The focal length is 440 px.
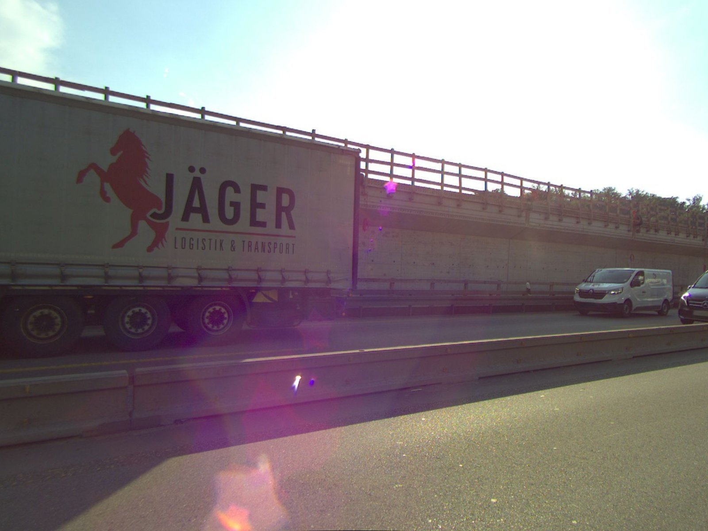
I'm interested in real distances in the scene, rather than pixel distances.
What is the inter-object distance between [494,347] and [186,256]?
5451 mm

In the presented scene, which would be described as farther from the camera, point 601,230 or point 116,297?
point 601,230

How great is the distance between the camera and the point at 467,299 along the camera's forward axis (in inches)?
640

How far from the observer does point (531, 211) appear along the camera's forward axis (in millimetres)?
22259

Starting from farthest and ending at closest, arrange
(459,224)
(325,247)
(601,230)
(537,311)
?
1. (601,230)
2. (459,224)
3. (537,311)
4. (325,247)

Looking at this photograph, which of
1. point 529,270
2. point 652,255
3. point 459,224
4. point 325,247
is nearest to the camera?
point 325,247

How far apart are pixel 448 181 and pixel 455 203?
3.38 feet

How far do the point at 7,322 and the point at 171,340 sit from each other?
244 cm

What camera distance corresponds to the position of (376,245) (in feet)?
61.3

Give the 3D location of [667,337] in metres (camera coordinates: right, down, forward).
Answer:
(6.57, 1.45, 9.06)

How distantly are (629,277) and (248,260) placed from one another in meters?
15.5

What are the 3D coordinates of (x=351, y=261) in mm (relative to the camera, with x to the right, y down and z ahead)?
(-58, -89, 9475)

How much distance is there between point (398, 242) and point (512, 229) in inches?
273

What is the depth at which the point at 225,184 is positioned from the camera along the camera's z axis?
813 centimetres

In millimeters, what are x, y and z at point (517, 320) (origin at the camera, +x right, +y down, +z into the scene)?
(4976, 1611, 13202)

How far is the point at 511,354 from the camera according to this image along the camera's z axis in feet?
21.5

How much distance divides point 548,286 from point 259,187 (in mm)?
18543

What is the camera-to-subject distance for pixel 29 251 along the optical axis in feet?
21.9

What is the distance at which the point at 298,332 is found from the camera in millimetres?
9504

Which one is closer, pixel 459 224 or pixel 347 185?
pixel 347 185

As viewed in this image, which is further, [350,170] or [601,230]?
[601,230]

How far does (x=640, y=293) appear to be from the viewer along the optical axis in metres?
17.6

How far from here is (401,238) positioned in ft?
63.7
